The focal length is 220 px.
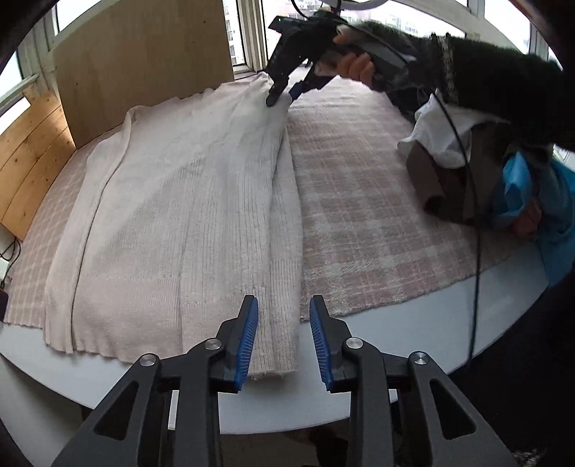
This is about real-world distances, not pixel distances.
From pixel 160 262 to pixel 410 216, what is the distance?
237mm

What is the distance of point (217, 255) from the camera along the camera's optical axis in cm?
16.8

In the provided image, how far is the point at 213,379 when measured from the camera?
6.3 cm

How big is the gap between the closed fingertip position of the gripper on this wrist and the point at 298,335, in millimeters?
27

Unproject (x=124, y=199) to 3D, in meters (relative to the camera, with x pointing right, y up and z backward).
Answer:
(-0.203, 0.056, -0.226)

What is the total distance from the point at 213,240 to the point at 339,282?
10.6cm

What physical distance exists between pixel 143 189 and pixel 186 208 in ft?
0.299

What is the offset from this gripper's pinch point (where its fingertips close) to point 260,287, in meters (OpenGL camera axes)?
(-0.016, 0.006, -0.014)

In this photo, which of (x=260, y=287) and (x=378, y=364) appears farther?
(x=260, y=287)

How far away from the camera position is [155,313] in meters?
0.148

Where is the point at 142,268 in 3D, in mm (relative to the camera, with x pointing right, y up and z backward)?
(-129, -22, -172)

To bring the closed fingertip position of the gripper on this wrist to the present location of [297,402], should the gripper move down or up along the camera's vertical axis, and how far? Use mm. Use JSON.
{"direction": "down", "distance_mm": 67}

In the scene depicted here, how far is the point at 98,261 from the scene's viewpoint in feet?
0.565

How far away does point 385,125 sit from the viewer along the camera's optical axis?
28.6 centimetres

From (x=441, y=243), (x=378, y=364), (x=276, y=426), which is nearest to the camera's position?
(x=378, y=364)

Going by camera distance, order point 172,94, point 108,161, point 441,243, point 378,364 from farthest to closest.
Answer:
point 172,94 > point 108,161 > point 441,243 > point 378,364

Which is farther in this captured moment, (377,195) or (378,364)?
(377,195)

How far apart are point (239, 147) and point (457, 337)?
29.5 centimetres

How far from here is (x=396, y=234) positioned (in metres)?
0.180

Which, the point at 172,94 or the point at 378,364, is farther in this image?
the point at 172,94

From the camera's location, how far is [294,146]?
25.8cm

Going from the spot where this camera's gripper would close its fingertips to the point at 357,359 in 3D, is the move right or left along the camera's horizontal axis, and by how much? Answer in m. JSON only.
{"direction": "right", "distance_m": 0.027}

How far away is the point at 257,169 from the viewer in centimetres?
21.4

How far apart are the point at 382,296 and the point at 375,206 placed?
8.9 centimetres

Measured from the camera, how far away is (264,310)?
0.136 m

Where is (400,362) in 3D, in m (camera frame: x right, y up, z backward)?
(0.045, -0.045, -0.067)

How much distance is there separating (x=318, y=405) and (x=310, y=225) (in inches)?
5.60
